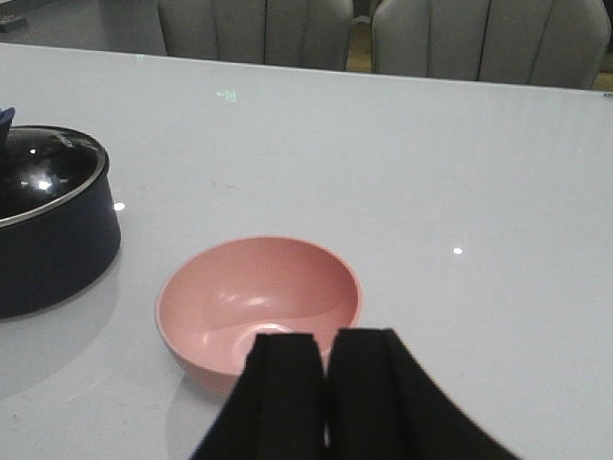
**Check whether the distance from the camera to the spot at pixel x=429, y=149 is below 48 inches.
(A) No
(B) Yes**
(B) Yes

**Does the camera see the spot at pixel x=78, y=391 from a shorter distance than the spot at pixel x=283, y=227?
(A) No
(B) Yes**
(B) Yes

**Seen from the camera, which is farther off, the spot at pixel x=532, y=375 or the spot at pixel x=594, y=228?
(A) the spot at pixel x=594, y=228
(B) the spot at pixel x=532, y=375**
(A) the spot at pixel x=594, y=228

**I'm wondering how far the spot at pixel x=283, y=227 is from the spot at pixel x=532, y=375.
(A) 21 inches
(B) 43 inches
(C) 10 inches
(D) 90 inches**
(C) 10 inches

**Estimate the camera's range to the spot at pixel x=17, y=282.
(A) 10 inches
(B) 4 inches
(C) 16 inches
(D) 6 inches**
(C) 16 inches

